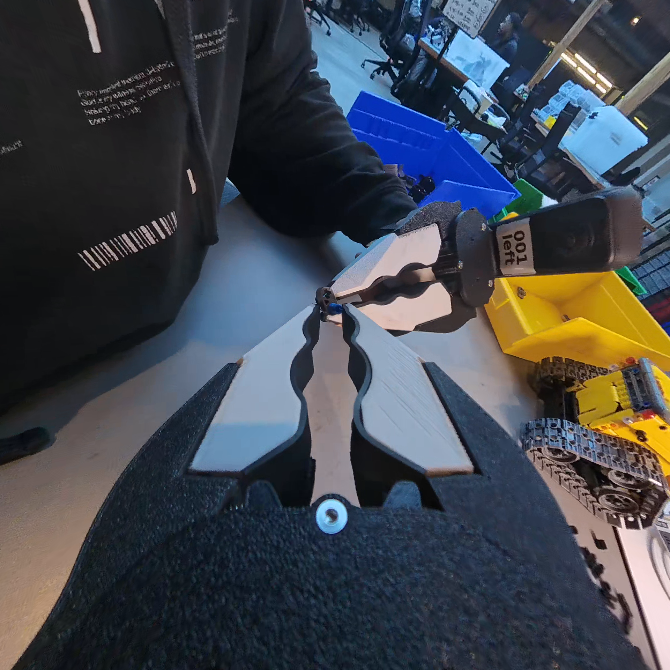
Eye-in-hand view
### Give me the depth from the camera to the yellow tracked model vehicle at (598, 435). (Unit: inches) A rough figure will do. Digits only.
11

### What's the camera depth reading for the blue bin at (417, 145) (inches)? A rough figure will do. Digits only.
23

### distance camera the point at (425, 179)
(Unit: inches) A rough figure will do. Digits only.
23

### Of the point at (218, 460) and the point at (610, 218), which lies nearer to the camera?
point at (218, 460)

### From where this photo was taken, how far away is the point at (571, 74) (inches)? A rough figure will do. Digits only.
187

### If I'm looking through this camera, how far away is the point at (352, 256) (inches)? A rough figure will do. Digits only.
14

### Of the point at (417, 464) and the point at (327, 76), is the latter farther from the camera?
Yes.

